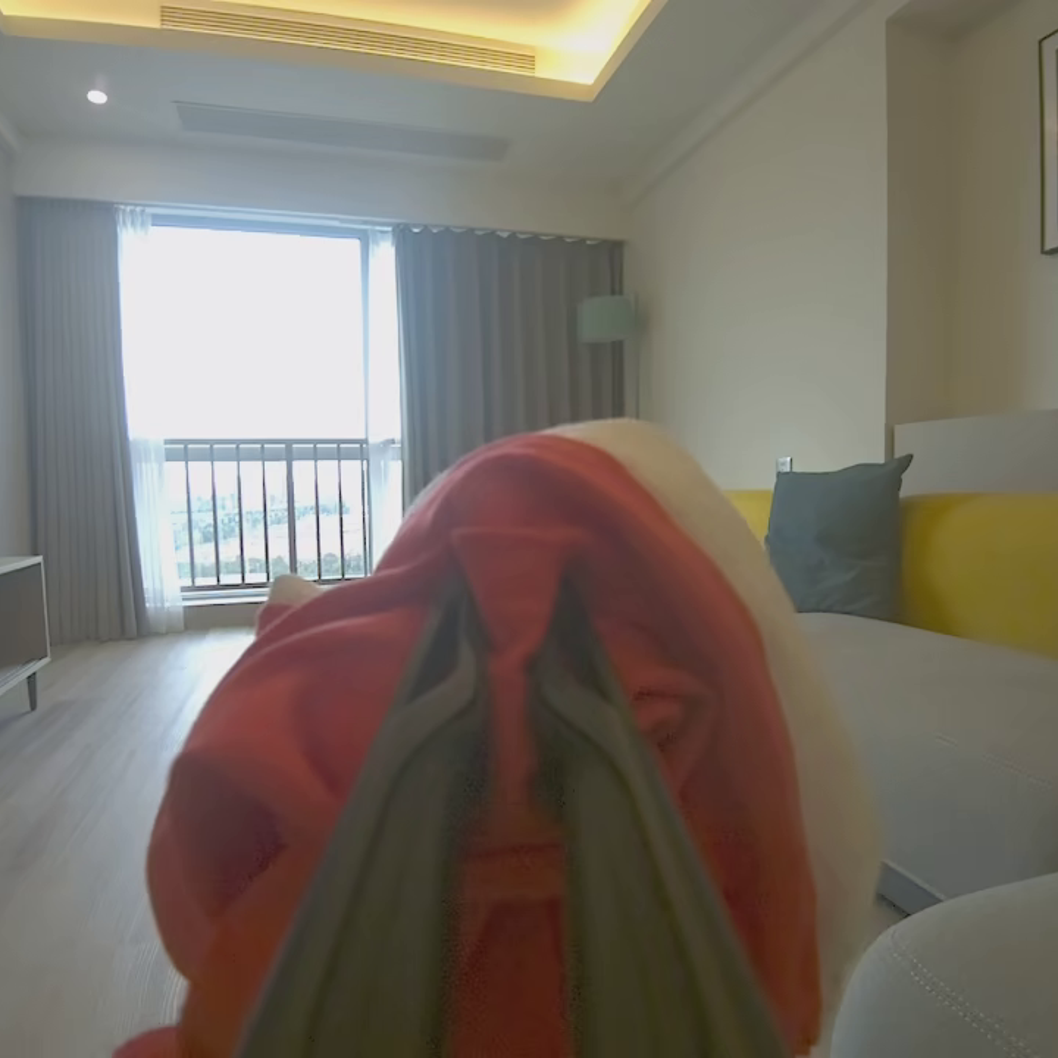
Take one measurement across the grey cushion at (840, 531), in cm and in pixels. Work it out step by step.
True size ≈ 36.1 cm
Edge pixels: (768, 525), (900, 537)
Apparent size = √((900 − 768)² + (537 − 525)²) = 133 px
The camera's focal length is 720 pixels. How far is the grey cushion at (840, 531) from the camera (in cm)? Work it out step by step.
Depth = focal length × true size / apparent size = 720 × 36.1 / 133 = 195.4 cm
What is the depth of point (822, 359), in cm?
254.7
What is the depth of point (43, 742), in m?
1.952
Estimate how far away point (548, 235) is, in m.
3.792
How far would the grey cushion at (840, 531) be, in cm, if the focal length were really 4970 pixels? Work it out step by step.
Depth = focal length × true size / apparent size = 4970 × 36.1 / 133 = 1349.0 cm
